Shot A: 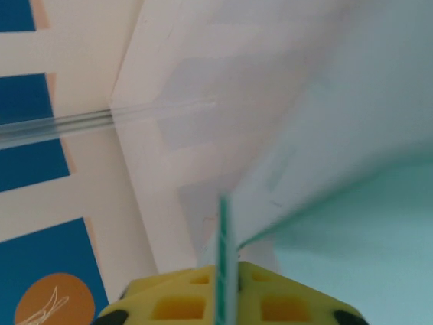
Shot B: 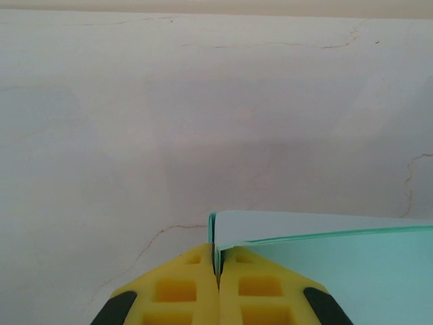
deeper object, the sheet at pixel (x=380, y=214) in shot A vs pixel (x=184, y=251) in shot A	Pixel (x=184, y=251) in shot A
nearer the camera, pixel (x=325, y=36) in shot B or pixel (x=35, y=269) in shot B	Pixel (x=35, y=269) in shot B
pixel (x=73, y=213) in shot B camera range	202 mm
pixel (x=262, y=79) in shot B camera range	291 mm
